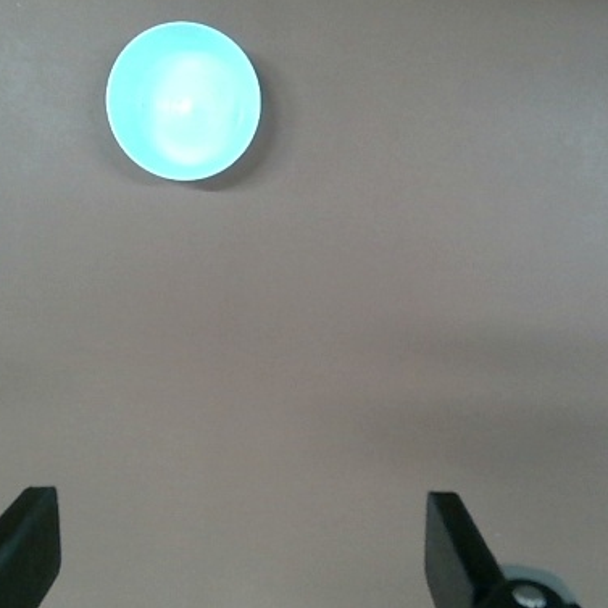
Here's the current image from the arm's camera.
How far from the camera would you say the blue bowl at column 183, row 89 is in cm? 51.6
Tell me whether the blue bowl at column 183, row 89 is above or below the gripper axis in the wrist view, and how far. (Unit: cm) up 17.4
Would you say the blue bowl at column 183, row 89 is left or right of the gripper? left
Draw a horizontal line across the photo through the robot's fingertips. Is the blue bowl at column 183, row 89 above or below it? above
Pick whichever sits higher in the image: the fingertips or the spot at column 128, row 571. the fingertips
